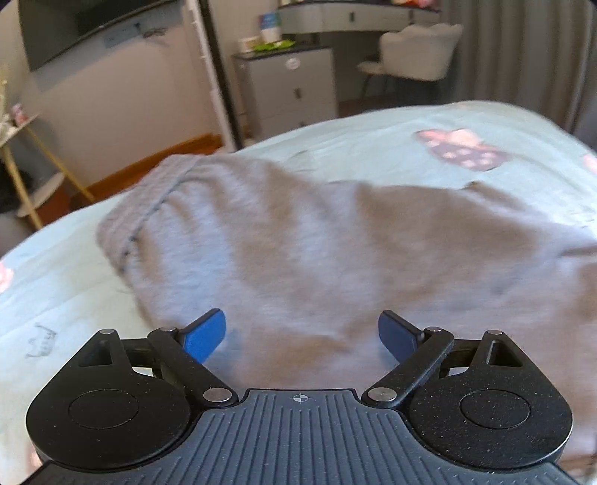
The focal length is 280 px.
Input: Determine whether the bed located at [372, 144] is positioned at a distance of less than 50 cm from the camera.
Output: yes
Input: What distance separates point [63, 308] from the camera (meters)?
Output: 0.234 m
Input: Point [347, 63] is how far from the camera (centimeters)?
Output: 116.1 cm
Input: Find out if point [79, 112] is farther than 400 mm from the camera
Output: yes
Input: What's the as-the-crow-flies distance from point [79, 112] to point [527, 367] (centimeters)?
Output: 181.6 cm
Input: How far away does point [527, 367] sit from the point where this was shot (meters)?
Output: 0.060 m
